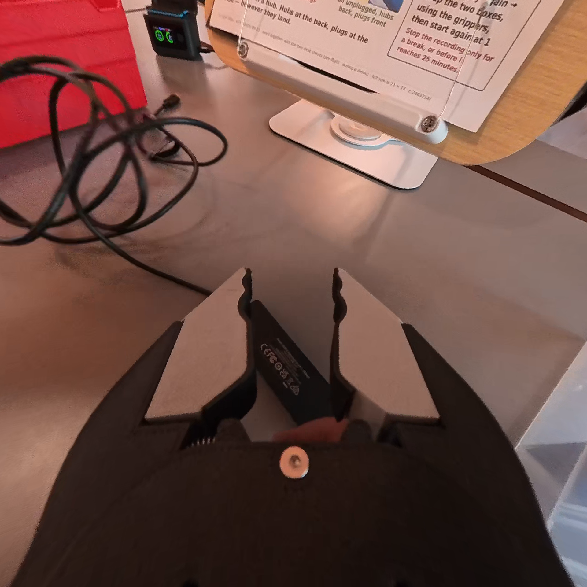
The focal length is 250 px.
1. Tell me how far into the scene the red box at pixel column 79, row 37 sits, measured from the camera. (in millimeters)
About 256 millimeters
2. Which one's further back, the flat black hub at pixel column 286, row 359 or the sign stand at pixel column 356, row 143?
The sign stand
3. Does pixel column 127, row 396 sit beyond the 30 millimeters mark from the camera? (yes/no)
Yes
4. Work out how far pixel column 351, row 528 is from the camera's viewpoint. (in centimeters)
About 4.1 centimeters
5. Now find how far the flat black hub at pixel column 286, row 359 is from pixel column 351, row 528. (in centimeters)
About 13.4 centimeters
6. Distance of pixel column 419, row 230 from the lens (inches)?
About 10.5 inches
